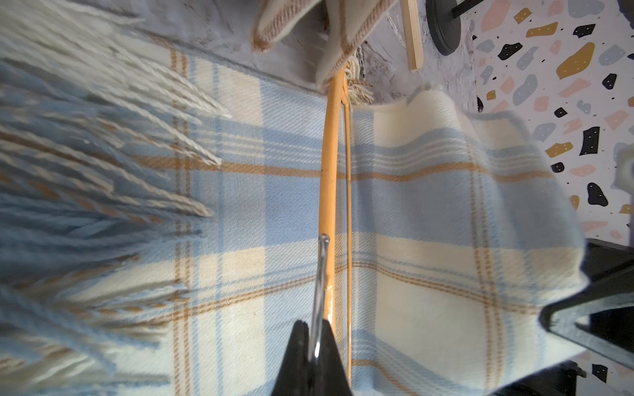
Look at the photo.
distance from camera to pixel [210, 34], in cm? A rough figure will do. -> 16 centimeters
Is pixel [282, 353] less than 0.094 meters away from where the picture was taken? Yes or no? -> No
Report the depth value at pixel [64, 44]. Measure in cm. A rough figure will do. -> 11 centimeters
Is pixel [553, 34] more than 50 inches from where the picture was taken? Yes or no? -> No
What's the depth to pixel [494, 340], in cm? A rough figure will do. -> 16 centimeters
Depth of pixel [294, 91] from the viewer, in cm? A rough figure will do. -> 20 centimeters
